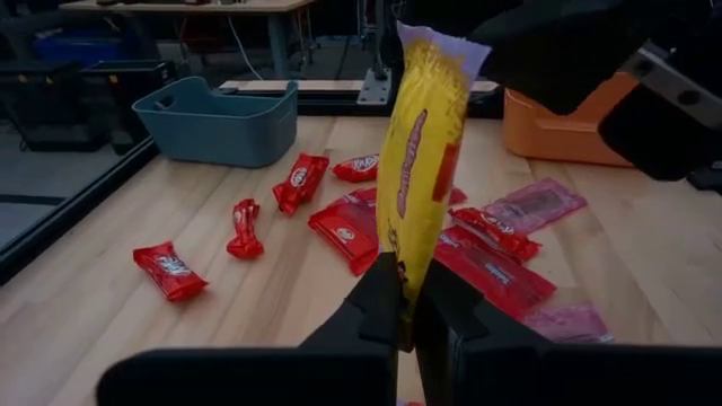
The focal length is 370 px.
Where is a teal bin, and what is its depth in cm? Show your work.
Position in the image: (209, 128)
Opposite edges: (139, 118), (296, 125)
Apparent size = √((296 − 139)² + (125 − 118)²) = 157 px
Physical size ≈ 20.2 cm
Distance from the camera = focal length × physical size / apparent size = 370 × 20.2 / 157 = 47.6 cm
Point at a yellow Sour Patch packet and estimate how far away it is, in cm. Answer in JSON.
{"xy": [445, 58], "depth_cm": 8.1}
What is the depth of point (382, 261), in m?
0.098
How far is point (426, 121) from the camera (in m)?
0.084
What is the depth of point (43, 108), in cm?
223.1
